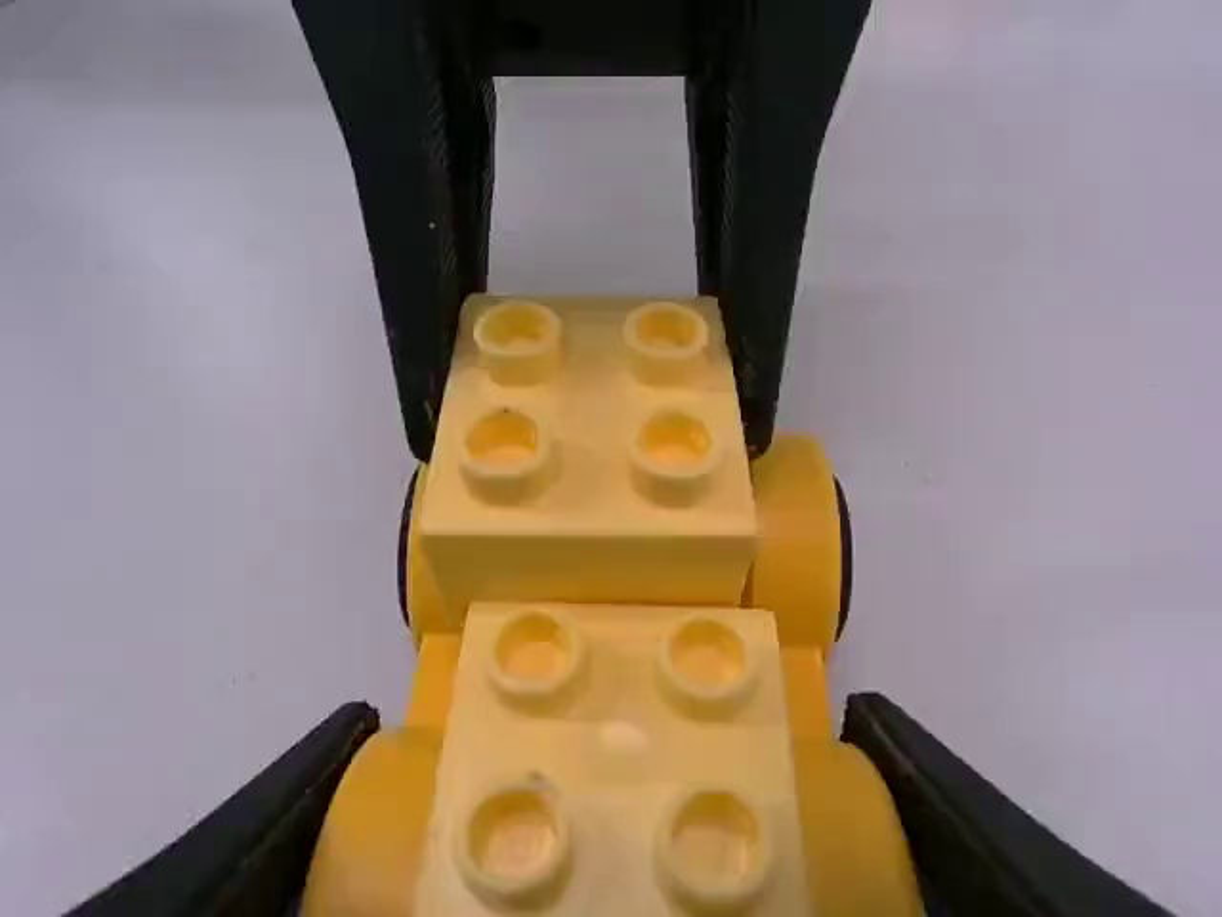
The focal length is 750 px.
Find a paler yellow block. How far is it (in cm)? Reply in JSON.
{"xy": [617, 765], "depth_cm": 6.6}
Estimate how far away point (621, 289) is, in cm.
18.1
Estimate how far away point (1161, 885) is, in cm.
9.5
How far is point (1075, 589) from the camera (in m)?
0.125
